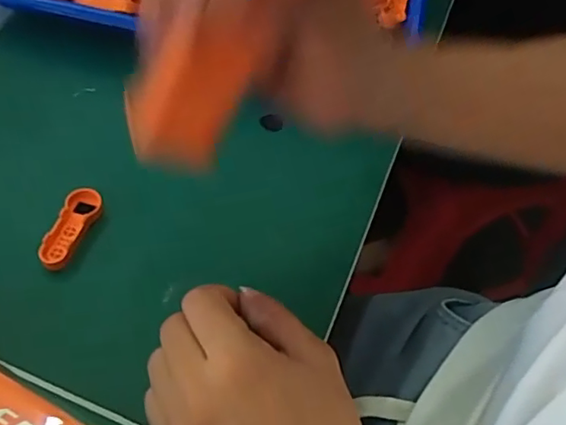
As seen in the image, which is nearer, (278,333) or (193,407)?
(193,407)

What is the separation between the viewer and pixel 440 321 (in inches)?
15.90

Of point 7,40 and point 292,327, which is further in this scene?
point 7,40

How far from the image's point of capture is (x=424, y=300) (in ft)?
1.44

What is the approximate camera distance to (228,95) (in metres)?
0.23

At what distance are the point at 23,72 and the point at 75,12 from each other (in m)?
0.05

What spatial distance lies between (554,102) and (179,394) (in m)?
0.22

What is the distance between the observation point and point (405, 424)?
0.34 metres

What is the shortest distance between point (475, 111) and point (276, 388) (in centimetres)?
15.3

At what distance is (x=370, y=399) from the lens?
34.4 centimetres

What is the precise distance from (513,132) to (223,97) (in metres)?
0.15

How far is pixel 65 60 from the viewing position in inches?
15.89

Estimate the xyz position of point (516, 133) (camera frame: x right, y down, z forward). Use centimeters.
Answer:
(11.5, -3.9, 28.1)

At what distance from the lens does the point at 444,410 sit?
1.074 feet

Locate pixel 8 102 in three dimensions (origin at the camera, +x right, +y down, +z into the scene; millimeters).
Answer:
(-178, -71, 370)

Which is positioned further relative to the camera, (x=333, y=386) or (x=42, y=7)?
(x=42, y=7)

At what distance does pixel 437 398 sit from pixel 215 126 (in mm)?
216

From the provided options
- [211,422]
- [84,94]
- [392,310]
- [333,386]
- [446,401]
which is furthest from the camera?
[392,310]

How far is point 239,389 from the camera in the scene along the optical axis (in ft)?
0.73

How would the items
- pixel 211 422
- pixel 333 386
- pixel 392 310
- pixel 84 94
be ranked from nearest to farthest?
pixel 211 422 → pixel 333 386 → pixel 84 94 → pixel 392 310

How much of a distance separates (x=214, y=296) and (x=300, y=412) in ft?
0.20

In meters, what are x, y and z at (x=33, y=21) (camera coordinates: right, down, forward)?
(-0.184, -0.141, 0.421)

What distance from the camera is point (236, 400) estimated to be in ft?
0.73
